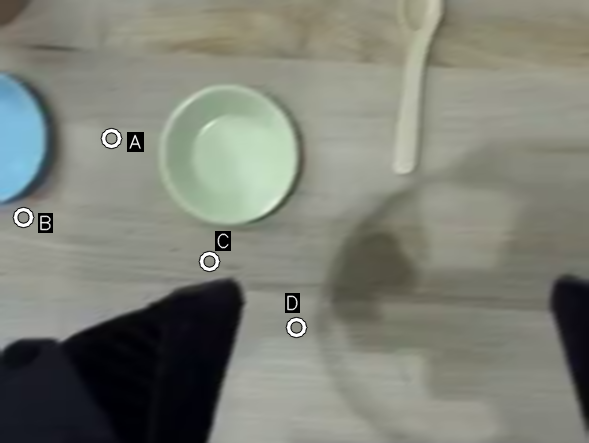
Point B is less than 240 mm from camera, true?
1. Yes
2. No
2
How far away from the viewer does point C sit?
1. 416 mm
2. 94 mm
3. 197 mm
1
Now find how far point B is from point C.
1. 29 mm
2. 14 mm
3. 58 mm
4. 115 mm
4
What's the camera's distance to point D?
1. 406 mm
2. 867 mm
1
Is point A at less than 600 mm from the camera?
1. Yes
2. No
1
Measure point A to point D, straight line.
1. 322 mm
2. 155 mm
2
